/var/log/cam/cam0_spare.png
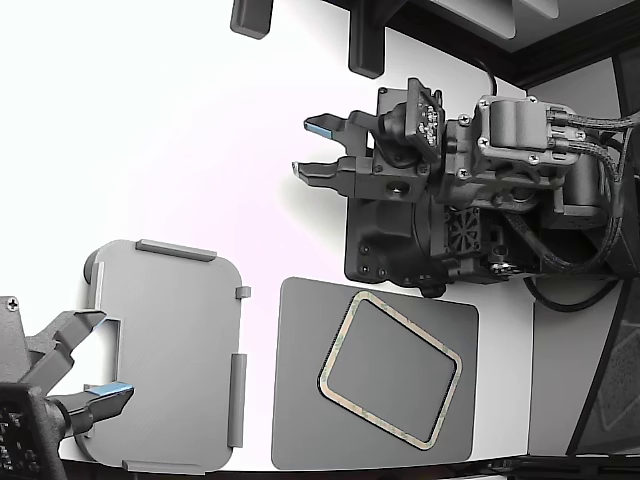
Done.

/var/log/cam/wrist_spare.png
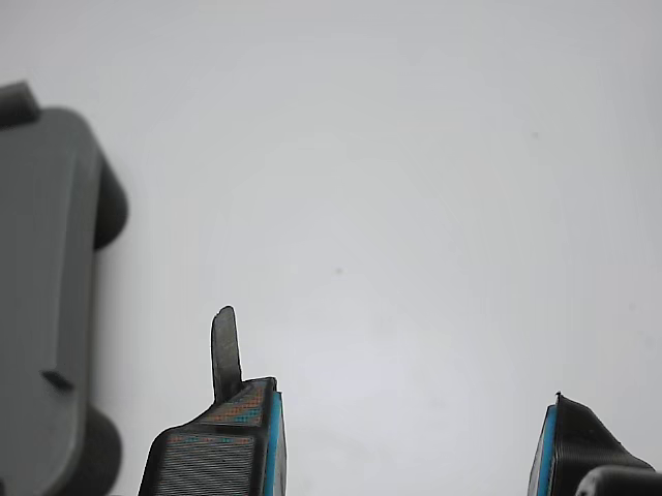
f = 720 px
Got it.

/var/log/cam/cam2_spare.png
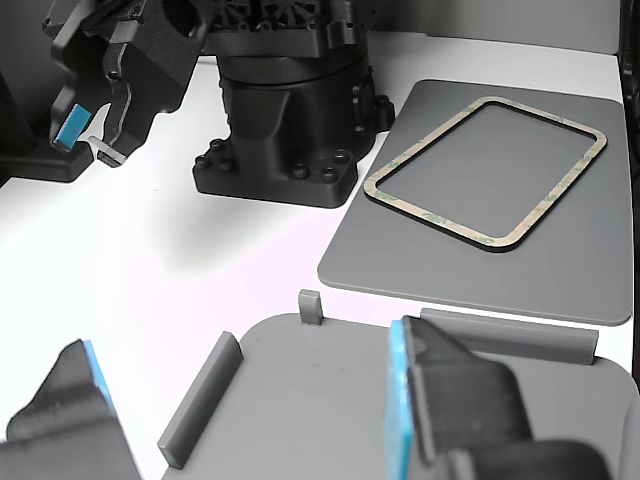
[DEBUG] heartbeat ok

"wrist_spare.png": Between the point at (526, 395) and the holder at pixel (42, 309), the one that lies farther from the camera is the point at (526, 395).
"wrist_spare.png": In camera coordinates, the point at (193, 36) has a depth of 37.6 cm.
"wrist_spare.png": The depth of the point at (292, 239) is 31.8 cm.
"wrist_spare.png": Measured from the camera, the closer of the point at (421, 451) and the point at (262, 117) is the point at (421, 451).
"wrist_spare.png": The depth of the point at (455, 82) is 35.3 cm.
